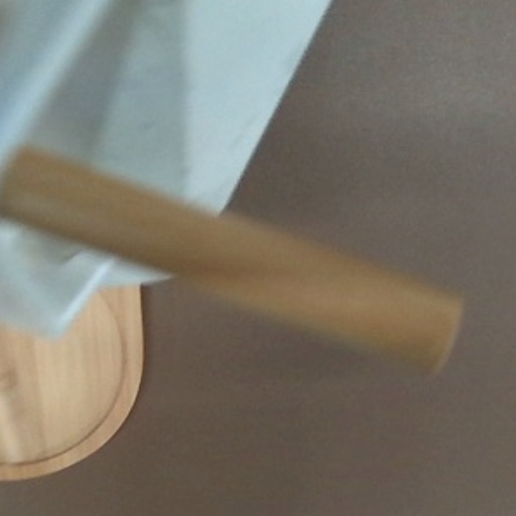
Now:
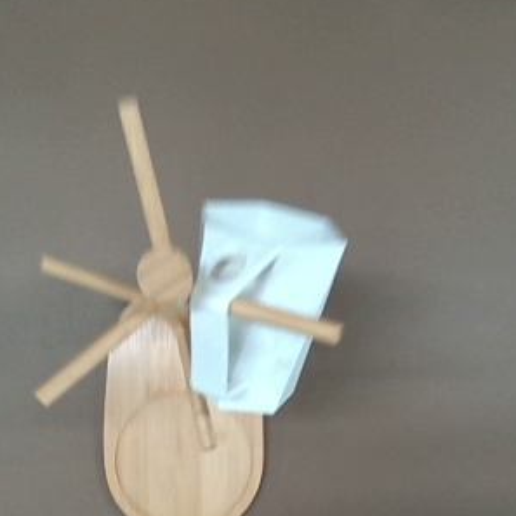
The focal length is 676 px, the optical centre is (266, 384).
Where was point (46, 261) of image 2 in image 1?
out of view
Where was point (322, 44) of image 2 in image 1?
out of view
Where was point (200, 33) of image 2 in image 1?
out of view
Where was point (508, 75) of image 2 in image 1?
out of view
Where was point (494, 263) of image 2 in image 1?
out of view
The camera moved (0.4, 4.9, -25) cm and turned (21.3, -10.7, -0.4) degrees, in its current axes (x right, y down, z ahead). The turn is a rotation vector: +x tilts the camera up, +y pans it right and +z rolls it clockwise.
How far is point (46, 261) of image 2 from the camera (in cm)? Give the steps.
In image 1: out of view, so can't triangulate
Depth: about 42.9 cm
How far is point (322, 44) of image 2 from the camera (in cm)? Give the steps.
In image 1: out of view, so can't triangulate
Depth: about 60.7 cm
